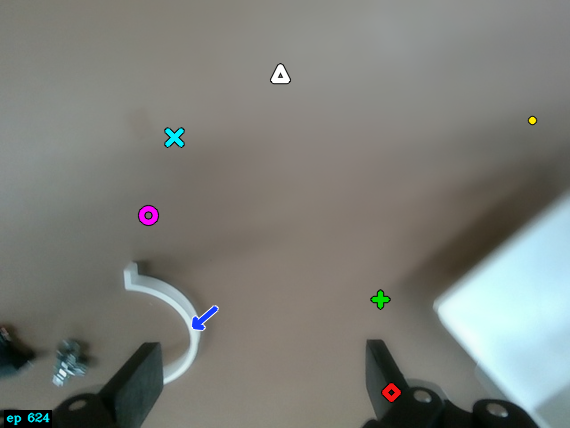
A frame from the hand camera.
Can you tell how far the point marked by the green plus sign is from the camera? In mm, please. About 469 mm.
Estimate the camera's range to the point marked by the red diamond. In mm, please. About 113 mm.
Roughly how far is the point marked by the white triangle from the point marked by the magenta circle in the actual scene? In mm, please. About 219 mm.
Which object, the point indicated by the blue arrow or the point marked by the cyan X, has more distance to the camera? The point indicated by the blue arrow.
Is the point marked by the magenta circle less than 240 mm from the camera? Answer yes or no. No.
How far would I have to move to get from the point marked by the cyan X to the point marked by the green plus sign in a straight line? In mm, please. About 332 mm.
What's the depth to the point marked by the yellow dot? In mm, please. About 400 mm.
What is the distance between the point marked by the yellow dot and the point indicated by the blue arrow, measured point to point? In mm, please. About 477 mm.
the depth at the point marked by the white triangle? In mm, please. About 363 mm.
